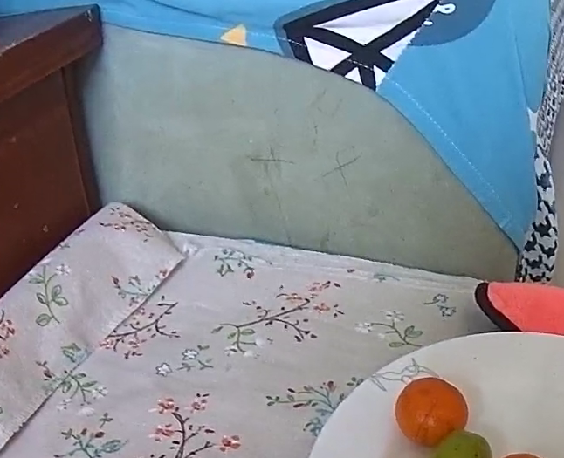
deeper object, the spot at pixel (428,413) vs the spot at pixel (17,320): The spot at pixel (17,320).
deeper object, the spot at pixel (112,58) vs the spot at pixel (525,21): The spot at pixel (112,58).
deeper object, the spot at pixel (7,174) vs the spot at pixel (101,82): The spot at pixel (101,82).
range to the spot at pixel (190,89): 0.439 m.
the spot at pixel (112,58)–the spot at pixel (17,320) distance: 0.194 m.
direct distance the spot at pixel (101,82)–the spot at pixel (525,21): 0.290 m.
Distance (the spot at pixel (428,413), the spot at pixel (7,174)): 0.297 m.
